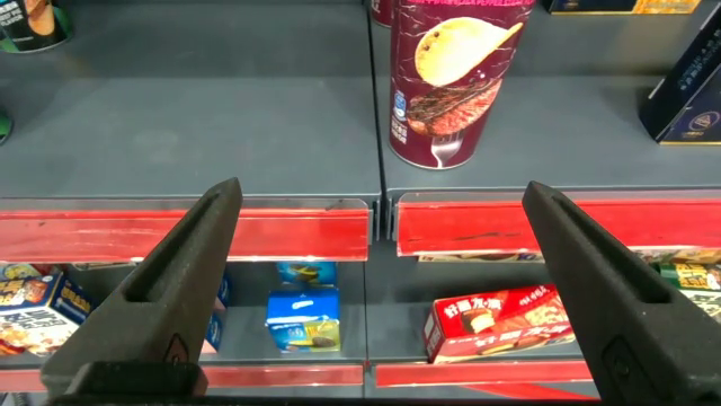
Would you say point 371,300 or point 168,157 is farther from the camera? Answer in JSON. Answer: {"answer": "point 371,300"}
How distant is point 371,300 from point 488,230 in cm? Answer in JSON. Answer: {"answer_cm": 38.2}
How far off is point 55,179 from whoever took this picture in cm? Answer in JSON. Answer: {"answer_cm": 25.8}
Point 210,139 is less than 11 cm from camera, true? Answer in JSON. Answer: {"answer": false}
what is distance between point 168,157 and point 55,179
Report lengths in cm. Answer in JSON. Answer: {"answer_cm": 7.8}
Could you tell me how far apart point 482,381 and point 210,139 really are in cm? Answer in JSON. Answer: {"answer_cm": 51.5}
